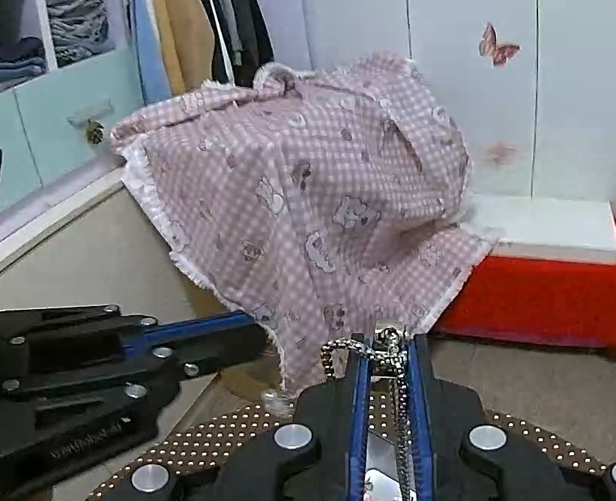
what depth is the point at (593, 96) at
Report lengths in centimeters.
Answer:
Approximately 112.5cm
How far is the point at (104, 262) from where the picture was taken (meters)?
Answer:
Approximately 1.019m
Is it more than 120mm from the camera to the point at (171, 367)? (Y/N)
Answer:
Y
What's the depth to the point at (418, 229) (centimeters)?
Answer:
Approximately 124.2cm
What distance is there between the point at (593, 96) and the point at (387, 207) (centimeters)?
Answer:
Approximately 74.4cm
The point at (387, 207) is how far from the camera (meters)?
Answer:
Approximately 1.061m
